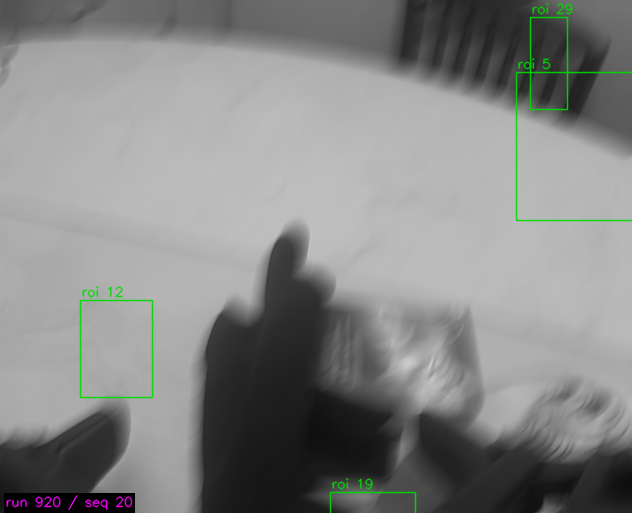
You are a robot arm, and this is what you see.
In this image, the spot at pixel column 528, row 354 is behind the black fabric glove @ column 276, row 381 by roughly 0.081 meters.
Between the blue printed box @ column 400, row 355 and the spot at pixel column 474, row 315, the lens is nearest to the blue printed box @ column 400, row 355.
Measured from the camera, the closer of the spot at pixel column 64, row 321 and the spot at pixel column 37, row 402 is the spot at pixel column 37, row 402.
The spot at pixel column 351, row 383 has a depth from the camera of 0.181 meters.
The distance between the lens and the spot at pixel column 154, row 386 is 0.198 meters.
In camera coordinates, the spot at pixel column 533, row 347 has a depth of 0.239 meters.
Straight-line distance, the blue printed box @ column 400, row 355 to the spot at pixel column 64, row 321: 0.165 meters.
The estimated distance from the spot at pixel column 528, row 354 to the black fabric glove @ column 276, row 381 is 0.153 meters.
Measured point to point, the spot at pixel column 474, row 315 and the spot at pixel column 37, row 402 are 0.228 meters apart.
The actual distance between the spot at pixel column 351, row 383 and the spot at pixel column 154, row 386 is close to 0.089 meters.
